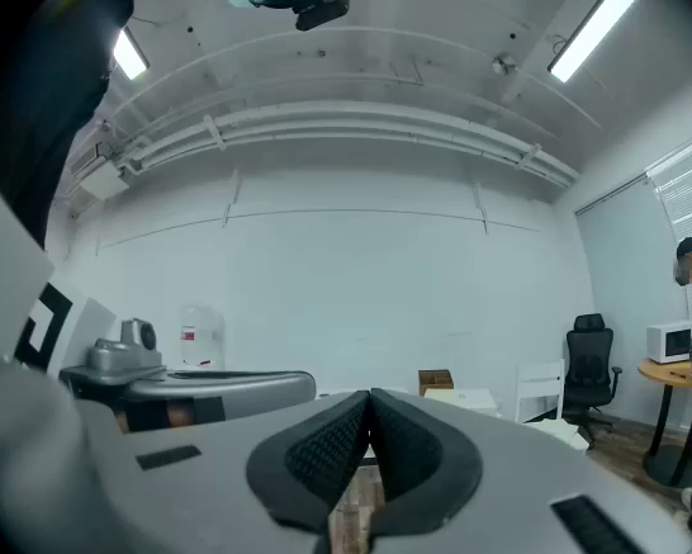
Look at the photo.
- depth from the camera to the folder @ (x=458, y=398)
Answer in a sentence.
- In this image, the depth of the folder @ (x=458, y=398) is roughly 0.66 m.
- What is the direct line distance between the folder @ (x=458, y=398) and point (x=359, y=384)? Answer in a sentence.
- A string stretched from the folder @ (x=458, y=398) to point (x=359, y=384) would measure 0.81 m.
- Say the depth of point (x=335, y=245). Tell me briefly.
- The distance from the camera to point (x=335, y=245) is 1.58 m.
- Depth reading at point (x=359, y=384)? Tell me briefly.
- The depth of point (x=359, y=384) is 1.31 m.
